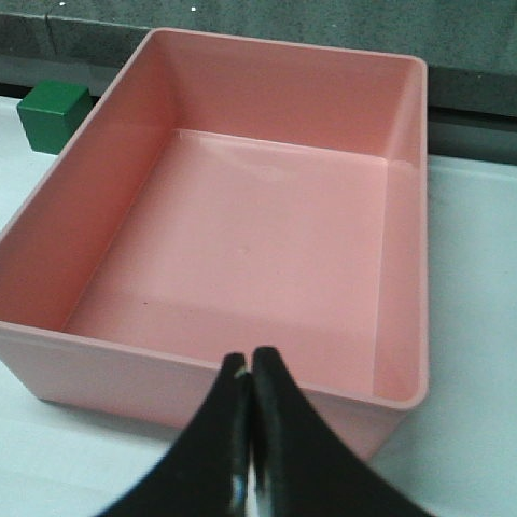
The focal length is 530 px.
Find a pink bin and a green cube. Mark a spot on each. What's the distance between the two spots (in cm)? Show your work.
Pink bin: at (233, 205), depth ≈ 46.5 cm
Green cube: at (55, 107), depth ≈ 48.0 cm
Offset in the image plane ≈ 18.3 cm
Depth offset = 48.0 − 46.5 = 1.5 cm
Distance = √(offset in the image plane² + depth offset²) = √(18.3² + 1.5²) = 18.4 cm
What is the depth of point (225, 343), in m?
0.37
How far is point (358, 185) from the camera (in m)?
0.49
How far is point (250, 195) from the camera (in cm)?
47.5
